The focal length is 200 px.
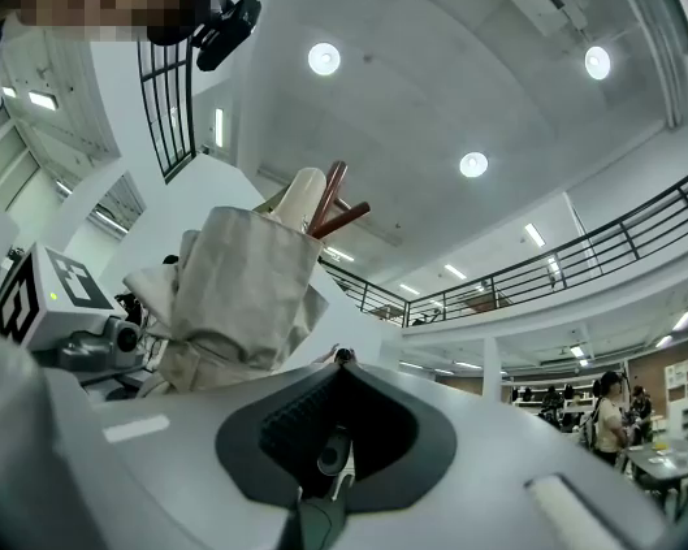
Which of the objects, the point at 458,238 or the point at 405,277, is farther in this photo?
the point at 405,277

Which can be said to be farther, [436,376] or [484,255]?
[436,376]

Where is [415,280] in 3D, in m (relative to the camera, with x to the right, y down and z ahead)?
(2.548, 0.193, 6.756)

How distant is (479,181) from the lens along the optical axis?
3508 mm

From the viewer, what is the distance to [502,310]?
260.3cm

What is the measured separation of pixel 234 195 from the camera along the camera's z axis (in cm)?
242.6

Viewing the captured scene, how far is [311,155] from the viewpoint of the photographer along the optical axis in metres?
4.348

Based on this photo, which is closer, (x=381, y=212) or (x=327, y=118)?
(x=327, y=118)

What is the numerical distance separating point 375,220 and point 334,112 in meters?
2.956

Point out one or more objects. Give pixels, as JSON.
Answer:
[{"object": "umbrella", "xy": [238, 288]}]

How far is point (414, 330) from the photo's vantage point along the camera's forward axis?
13.886 feet

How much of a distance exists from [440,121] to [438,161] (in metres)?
0.856

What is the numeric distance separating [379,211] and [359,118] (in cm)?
237.9

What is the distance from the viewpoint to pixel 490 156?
3.039m

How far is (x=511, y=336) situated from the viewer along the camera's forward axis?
8.154 feet

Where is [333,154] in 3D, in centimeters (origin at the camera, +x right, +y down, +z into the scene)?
(-25.0, -286.4, 419.2)

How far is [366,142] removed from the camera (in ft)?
12.353

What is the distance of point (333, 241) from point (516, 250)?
5625mm
